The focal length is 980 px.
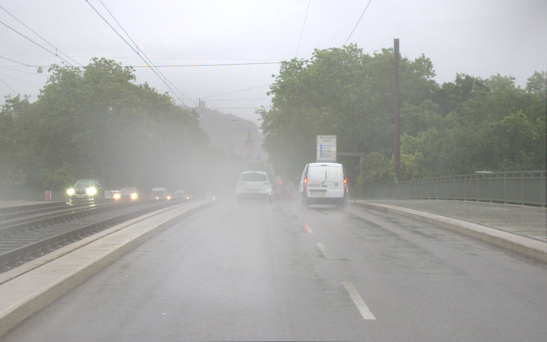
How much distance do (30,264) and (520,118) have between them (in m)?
65.2

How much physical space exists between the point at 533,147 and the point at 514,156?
154 inches

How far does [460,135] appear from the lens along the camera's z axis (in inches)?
3123

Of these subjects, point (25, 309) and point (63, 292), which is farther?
point (63, 292)

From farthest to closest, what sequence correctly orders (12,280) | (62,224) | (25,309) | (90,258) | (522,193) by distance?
(522,193) > (62,224) > (90,258) > (12,280) > (25,309)

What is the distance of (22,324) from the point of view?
879cm

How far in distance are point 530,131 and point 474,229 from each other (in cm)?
5754

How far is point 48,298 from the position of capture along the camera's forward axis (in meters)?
9.81

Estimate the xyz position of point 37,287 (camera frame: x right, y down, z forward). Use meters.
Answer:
(-2.49, 1.27, 10.40)

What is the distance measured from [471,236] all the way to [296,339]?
528 inches

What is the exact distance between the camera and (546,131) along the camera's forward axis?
77.0m

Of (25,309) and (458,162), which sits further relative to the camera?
(458,162)

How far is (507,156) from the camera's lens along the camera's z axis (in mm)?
77546

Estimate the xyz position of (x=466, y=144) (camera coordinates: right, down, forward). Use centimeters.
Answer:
(1519, -179, 7612)

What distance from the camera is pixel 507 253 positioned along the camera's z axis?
1742 cm

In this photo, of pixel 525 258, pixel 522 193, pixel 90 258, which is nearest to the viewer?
pixel 90 258

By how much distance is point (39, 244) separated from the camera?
17.8 meters

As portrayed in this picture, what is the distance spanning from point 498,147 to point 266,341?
68.7m

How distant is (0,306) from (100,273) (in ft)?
12.0

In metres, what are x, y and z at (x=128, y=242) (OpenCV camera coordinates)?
(-2.38, 1.23, 16.16)

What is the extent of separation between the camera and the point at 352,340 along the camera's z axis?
28.0 ft

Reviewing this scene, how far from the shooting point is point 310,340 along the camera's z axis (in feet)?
27.4
